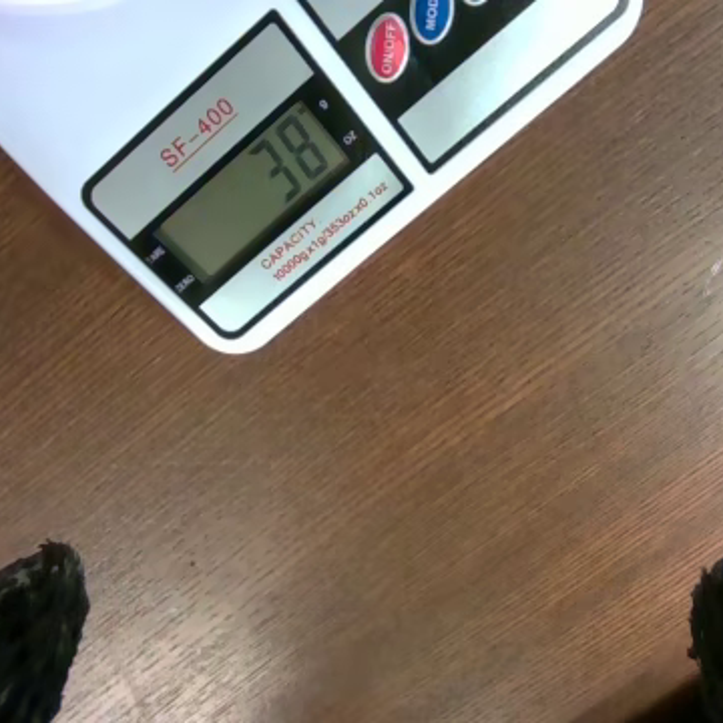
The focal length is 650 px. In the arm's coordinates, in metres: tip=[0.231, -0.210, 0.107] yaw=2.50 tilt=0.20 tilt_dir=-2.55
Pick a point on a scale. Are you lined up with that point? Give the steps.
Scale: pixel (242, 131)
Going straight down, the gripper lands at: (374, 369)
Gap right in the picture: about -0.033 m
Gap up in the picture: about 0.070 m
Picture right, in the arm's axes = (cos(yaw), sin(yaw)) = (cos(2.50), sin(2.50)) = (-0.801, 0.598)
Picture up, in the arm's axes = (-sin(yaw), cos(yaw)) = (-0.598, -0.801)
Move = gap right * picture right + gap up * picture up = -0.033 * (-0.801, 0.598) + 0.070 * (-0.598, -0.801) = (-0.015, -0.076) m
Goal = tip + move = (0.231, -0.210) + (-0.015, -0.076) = (0.216, -0.286) m
Length of the move = sqrt((-0.015)^2 + (-0.076)^2) = 0.077 m
Lined up (within 0.02 m)? 0.077 >= 0.02, so no
